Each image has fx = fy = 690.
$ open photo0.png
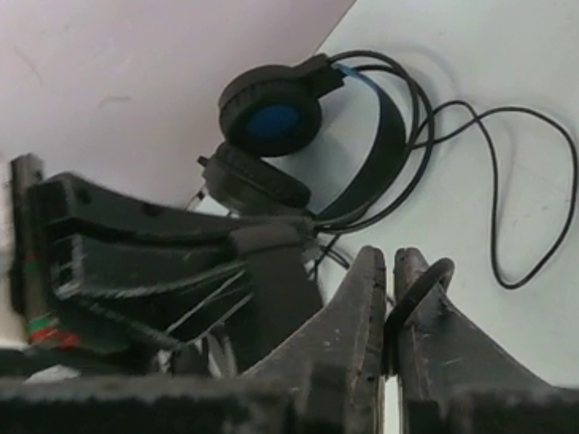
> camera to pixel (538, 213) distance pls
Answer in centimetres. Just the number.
51.0
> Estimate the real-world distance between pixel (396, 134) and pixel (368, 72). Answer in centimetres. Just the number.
11.5
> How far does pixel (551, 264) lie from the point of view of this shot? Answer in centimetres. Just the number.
48.9
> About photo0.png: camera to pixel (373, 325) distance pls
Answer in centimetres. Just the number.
9.8
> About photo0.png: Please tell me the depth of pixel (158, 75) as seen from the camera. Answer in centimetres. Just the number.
79.0
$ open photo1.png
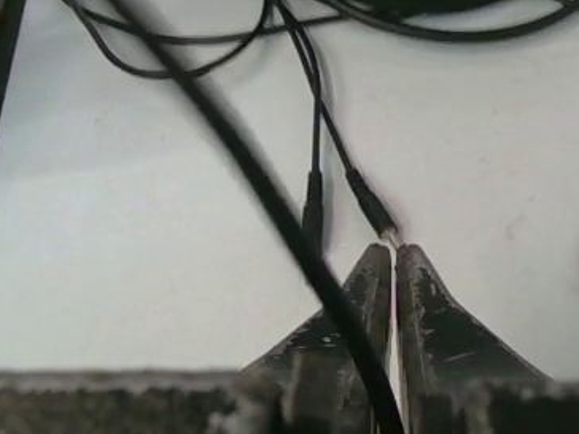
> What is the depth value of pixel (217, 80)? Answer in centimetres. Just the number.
32.0
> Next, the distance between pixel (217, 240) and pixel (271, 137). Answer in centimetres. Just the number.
5.4
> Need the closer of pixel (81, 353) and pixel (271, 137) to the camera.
pixel (81, 353)
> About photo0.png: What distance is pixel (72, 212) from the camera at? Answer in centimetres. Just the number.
26.6
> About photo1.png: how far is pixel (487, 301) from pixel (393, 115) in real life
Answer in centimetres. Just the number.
9.6
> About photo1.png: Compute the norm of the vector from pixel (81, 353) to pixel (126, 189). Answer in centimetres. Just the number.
7.0
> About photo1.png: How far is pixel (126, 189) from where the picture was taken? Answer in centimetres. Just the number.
29.0
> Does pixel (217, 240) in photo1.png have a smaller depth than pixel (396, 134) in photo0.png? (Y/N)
Y
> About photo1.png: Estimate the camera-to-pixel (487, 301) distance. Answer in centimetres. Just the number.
23.3
